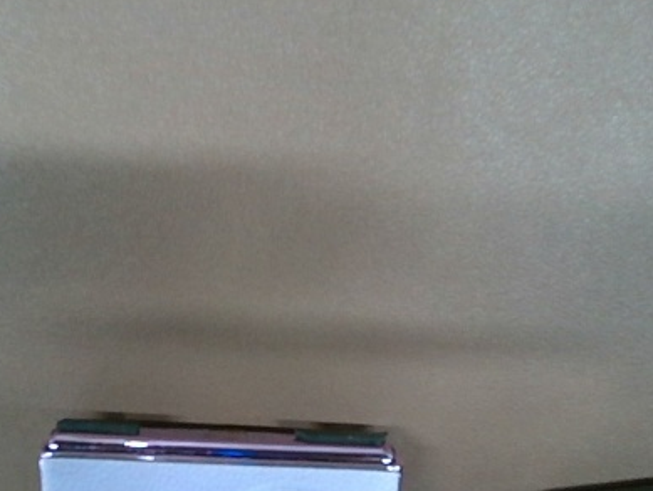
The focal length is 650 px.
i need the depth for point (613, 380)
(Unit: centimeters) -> Roughly 14.4 cm from the viewpoint.
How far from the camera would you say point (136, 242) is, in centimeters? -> Point (136, 242) sits about 13.2 cm away.
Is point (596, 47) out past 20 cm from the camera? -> nope
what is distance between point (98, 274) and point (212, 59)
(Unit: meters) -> Best guess: 0.049 m.
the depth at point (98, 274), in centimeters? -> 13.2 cm.
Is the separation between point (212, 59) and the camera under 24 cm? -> yep
